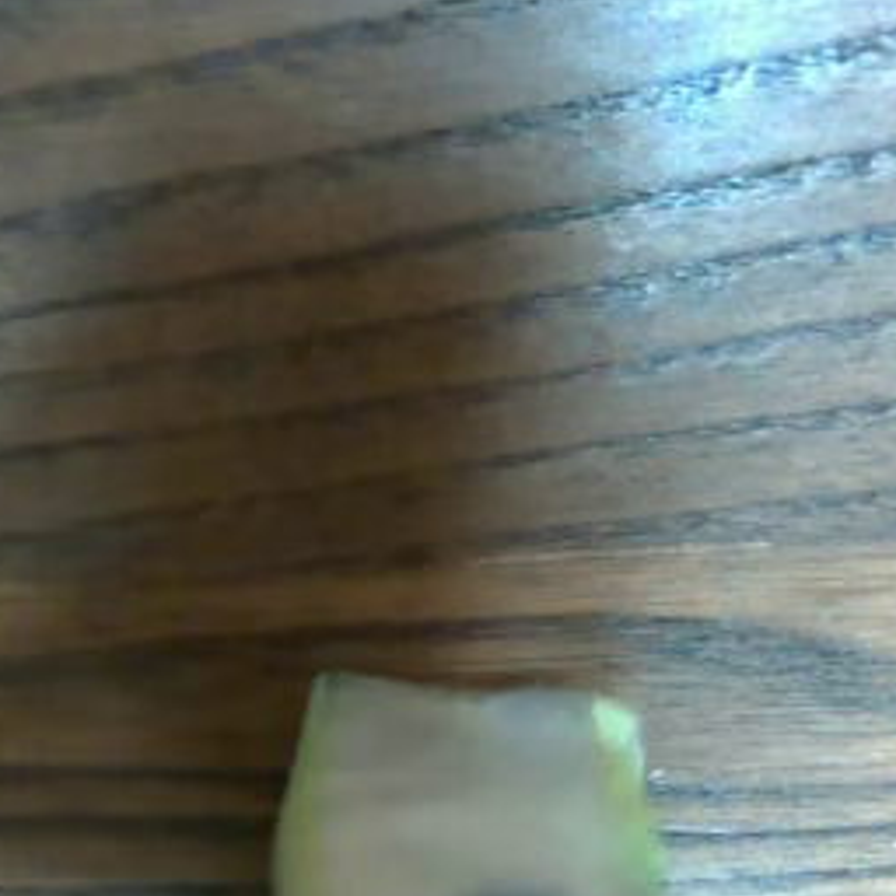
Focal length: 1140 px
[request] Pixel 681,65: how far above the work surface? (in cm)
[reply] 0.0
